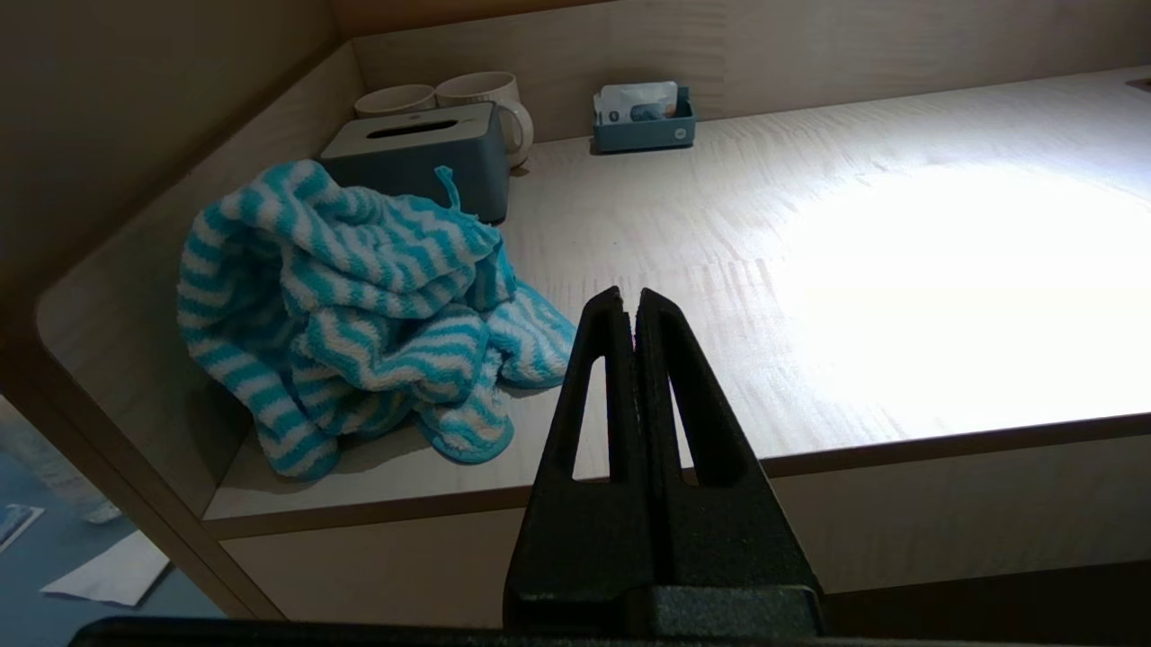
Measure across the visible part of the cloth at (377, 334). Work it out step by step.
Physical size ≈ 19.0 cm
Endpoints: (261, 175), (470, 462)
Size in the image = √((470 - 261)² + (462 - 175)²) = 355 px
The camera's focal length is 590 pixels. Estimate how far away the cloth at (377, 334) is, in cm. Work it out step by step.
Distance from the camera = focal length × physical size / size in the image = 590 × 19.0 / 355 = 31.6 cm
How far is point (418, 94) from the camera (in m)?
0.657
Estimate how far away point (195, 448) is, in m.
0.331
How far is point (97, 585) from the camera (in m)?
0.563
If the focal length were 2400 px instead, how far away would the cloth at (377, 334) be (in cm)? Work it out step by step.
Distance from the camera = focal length × physical size / size in the image = 2400 × 19.0 / 355 = 128.5 cm
